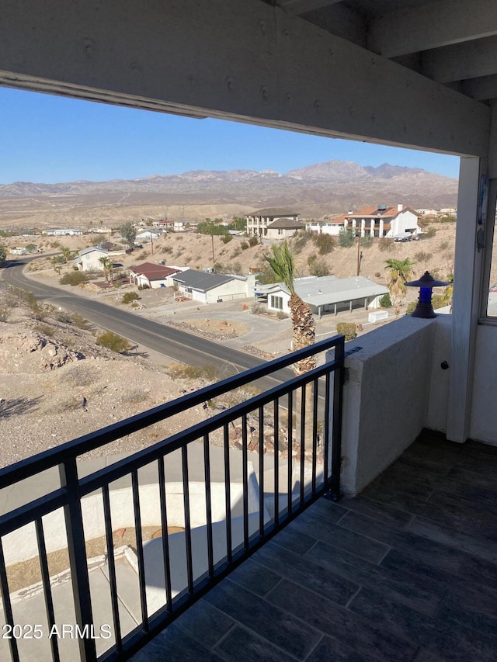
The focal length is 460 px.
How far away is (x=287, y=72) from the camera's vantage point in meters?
1.69

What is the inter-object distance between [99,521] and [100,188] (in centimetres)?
5795

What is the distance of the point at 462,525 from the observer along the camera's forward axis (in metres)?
2.42

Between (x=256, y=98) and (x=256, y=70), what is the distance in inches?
3.6

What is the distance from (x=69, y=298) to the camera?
40.9m

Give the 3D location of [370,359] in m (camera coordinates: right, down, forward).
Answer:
(0.67, 0.16, 2.53)

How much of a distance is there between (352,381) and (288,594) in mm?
1098

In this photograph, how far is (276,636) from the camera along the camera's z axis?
1.73 m

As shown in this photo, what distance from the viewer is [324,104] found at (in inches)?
73.6

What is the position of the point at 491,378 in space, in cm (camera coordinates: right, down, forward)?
(179, 35, 337)

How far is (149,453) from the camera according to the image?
142cm

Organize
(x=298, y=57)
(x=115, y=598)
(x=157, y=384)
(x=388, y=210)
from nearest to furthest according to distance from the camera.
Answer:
1. (x=115, y=598)
2. (x=298, y=57)
3. (x=157, y=384)
4. (x=388, y=210)

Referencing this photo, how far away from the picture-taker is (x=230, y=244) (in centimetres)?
4969

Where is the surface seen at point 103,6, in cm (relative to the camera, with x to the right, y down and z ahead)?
(-37, -83, 116)

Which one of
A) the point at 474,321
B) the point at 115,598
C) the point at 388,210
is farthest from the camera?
the point at 388,210

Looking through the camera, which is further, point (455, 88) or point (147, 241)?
point (147, 241)

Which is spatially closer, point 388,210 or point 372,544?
point 372,544

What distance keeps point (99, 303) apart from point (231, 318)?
13.6 metres

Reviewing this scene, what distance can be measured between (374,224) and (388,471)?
43.5 m

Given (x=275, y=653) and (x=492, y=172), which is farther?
(x=492, y=172)

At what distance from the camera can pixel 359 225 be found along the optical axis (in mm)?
45125

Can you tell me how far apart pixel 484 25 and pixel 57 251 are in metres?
54.4

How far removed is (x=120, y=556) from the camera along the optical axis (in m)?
5.63
